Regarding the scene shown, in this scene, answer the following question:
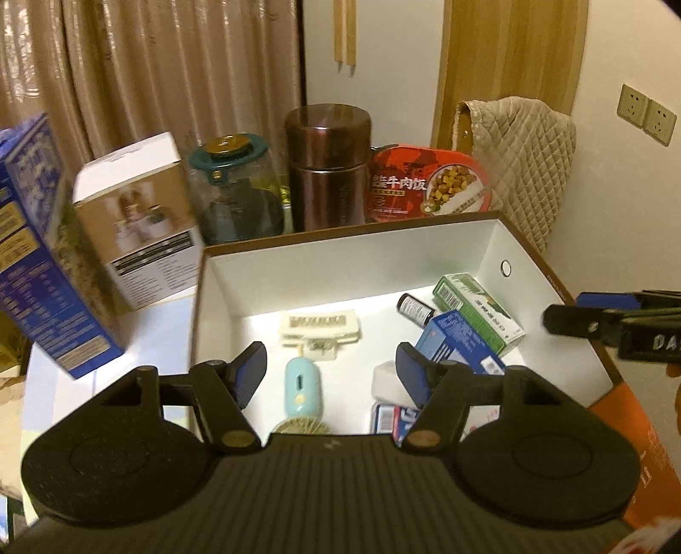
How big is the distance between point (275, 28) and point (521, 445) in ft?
4.38

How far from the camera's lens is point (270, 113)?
4.004 ft

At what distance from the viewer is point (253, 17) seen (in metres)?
0.88

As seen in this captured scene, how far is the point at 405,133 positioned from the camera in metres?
0.62

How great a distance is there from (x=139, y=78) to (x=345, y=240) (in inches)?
45.07

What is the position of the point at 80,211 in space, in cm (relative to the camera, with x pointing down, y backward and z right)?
(-6.5, -26.1, -27.4)

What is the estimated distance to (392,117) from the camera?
645 millimetres

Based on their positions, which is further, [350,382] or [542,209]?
[542,209]

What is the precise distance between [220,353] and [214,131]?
3.619 ft

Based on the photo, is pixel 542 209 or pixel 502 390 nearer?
pixel 502 390

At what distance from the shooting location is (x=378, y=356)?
0.34 meters

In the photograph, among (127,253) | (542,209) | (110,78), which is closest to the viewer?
(127,253)

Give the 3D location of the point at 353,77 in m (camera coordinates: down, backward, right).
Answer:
(-0.523, -0.745, 0.056)

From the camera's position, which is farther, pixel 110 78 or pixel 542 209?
pixel 110 78

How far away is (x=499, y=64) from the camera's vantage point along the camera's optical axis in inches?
18.03

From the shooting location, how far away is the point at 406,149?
435 mm

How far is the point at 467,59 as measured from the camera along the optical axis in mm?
436

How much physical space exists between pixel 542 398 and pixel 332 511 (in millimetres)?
66

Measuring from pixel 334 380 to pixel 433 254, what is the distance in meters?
0.18

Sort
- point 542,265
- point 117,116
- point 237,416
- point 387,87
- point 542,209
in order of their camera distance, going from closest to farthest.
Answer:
1. point 237,416
2. point 542,265
3. point 387,87
4. point 542,209
5. point 117,116

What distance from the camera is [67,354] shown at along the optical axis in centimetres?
26.9

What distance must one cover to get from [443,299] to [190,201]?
12.59 inches

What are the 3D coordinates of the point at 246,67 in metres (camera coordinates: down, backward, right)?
(-0.760, -0.984, -0.321)
